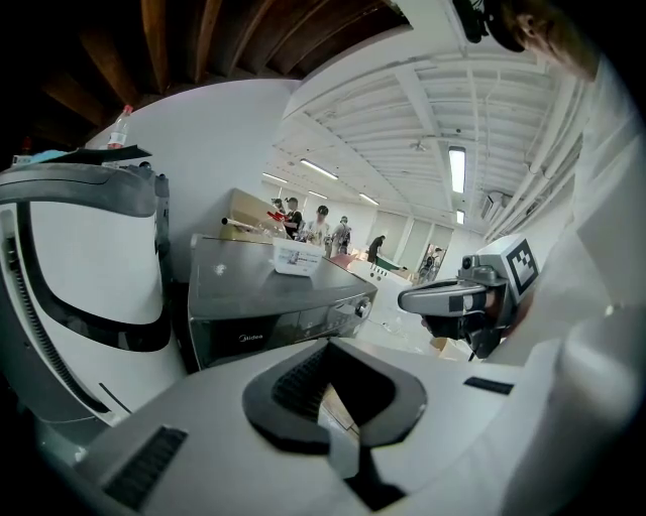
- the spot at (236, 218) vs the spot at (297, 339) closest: the spot at (297, 339)
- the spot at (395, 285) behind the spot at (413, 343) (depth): 1.11 metres
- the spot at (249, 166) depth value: 1.31 metres
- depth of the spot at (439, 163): 1.73 metres
